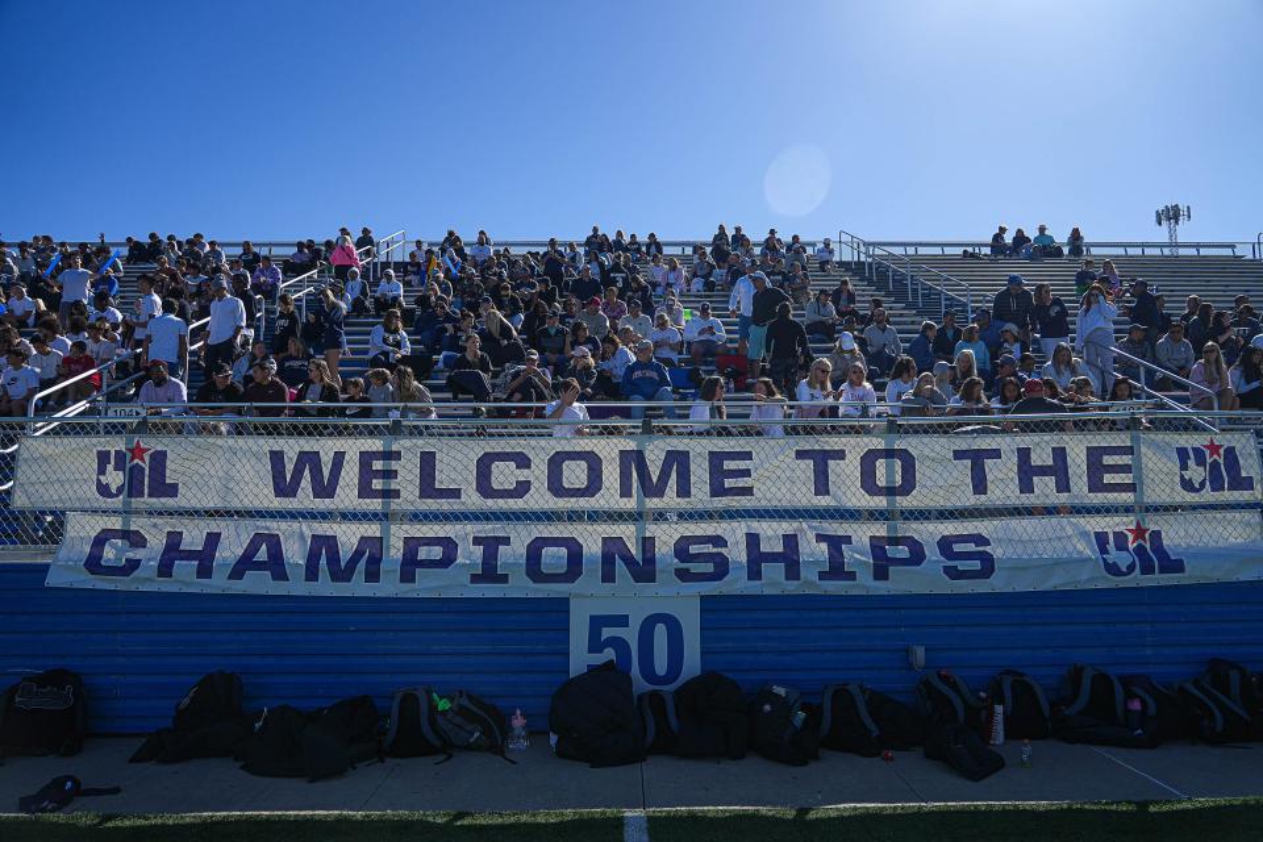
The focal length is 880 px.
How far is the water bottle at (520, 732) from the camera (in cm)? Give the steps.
Edges: (519, 709), (519, 750)
Actual size ≈ 30.4 cm
Apparent size = 750 - 709 = 41 px
Depth = focal length * actual size / apparent size = 880 * 30.4 / 41 = 652.5 cm
